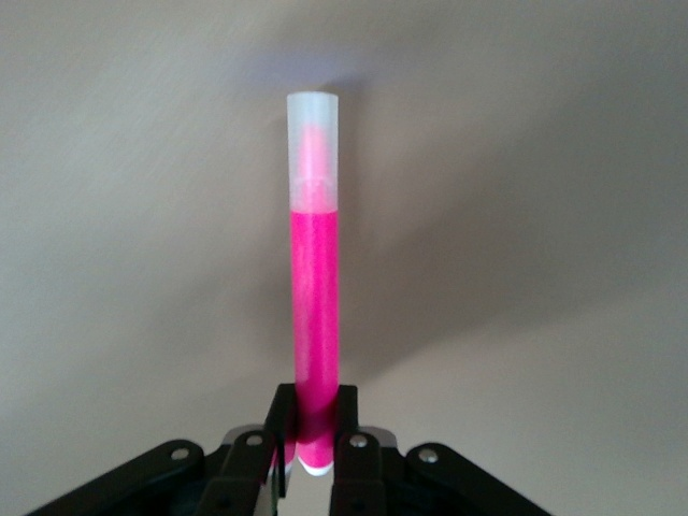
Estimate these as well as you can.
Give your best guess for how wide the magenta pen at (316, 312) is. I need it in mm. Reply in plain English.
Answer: For the magenta pen at (316, 312), the width is 15 millimeters.
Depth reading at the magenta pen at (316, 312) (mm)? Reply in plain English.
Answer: The magenta pen at (316, 312) has a depth from the camera of 132 millimeters.
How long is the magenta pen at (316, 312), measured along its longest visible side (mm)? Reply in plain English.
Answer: Along its longest axis, the magenta pen at (316, 312) measures 126 millimeters.
